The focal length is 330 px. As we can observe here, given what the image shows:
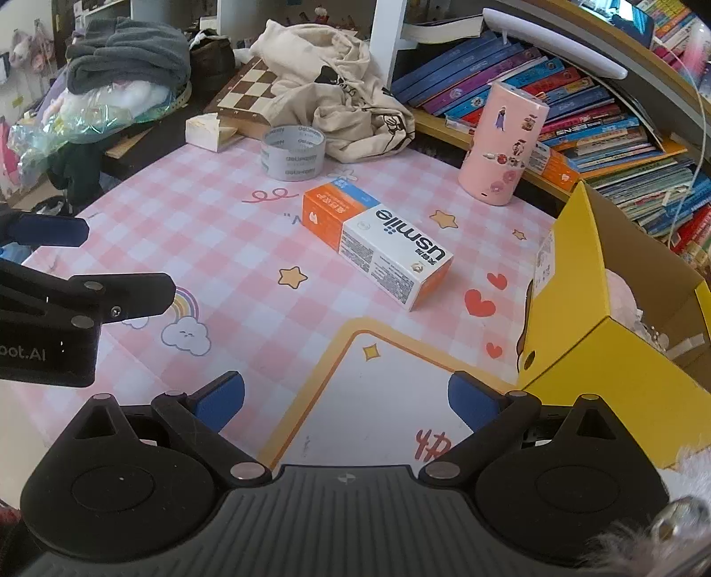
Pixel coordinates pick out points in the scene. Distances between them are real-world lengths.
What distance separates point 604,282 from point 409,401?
16.5 centimetres

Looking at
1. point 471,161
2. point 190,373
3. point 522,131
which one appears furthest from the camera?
point 471,161

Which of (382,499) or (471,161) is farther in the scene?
(471,161)

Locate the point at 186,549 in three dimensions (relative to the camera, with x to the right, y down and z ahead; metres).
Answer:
(-0.022, 0.036, 0.033)

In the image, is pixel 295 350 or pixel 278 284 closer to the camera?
pixel 295 350

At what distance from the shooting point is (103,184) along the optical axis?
1.328 feet

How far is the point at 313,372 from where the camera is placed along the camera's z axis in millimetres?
239

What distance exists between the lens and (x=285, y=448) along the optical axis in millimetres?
202

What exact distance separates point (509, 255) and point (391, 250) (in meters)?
0.179

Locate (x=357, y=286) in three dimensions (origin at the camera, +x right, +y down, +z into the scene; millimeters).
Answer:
(13, -9, 297)

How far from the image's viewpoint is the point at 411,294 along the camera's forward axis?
0.271m

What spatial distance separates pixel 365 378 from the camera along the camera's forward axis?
0.241m

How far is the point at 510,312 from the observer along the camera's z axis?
0.302m

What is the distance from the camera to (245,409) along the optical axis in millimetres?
214

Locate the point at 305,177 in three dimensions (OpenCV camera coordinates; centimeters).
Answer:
(-4.6, -14.6, 39.1)

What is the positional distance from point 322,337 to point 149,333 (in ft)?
0.472

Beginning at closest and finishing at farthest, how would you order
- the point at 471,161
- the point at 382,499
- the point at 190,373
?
1. the point at 382,499
2. the point at 190,373
3. the point at 471,161

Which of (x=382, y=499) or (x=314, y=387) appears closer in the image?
(x=382, y=499)

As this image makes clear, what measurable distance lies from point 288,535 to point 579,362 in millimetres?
223

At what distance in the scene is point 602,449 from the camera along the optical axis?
0.161 feet

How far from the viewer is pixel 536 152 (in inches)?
16.57

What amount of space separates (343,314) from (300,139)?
0.278 meters

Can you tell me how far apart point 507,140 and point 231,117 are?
0.384 metres
